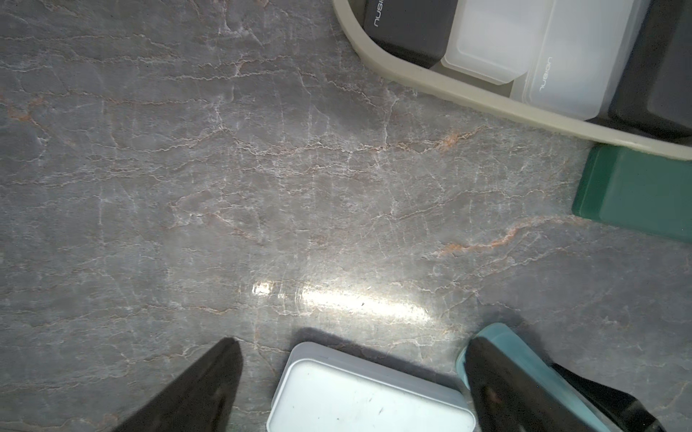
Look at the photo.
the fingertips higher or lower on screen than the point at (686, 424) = Higher.
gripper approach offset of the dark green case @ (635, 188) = 14.8 cm.
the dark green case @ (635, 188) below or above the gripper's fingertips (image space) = Above.
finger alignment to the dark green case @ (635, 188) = Right: 26.7 cm and up: 0.6 cm.
